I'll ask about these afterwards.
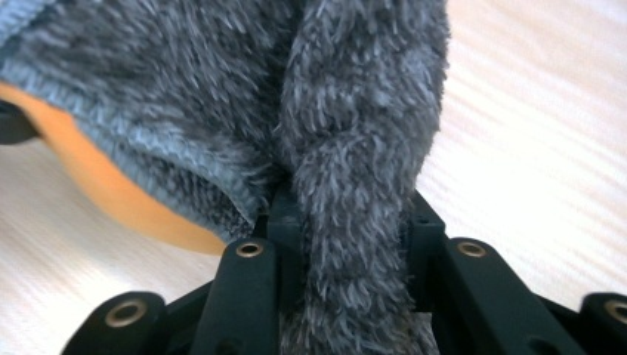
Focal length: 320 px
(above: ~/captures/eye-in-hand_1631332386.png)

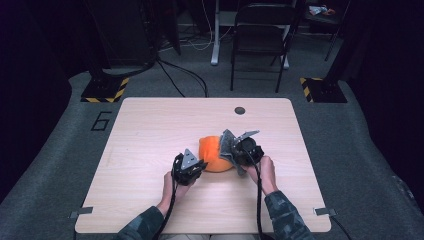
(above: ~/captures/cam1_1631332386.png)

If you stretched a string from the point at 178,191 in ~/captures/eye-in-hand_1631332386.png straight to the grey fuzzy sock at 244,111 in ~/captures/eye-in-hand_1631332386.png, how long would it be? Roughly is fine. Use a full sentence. The segment joining the point at 178,191 in ~/captures/eye-in-hand_1631332386.png and the grey fuzzy sock at 244,111 in ~/captures/eye-in-hand_1631332386.png has a length of 30mm.
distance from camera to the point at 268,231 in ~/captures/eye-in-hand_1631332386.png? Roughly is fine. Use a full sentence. The scene depth at the point at 268,231 in ~/captures/eye-in-hand_1631332386.png is 76mm.
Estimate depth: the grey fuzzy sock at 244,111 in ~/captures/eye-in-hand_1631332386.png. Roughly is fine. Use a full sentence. The distance between the camera and the grey fuzzy sock at 244,111 in ~/captures/eye-in-hand_1631332386.png comes out to 93mm.
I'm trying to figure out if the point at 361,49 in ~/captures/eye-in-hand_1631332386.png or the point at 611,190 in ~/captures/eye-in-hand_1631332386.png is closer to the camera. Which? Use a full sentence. When the point at 361,49 in ~/captures/eye-in-hand_1631332386.png and the point at 611,190 in ~/captures/eye-in-hand_1631332386.png are compared by distance to the camera, the closer is the point at 361,49 in ~/captures/eye-in-hand_1631332386.png.
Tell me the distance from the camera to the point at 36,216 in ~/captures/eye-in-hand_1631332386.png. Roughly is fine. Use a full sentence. Relative to the camera, the point at 36,216 in ~/captures/eye-in-hand_1631332386.png sits at a depth of 163mm.
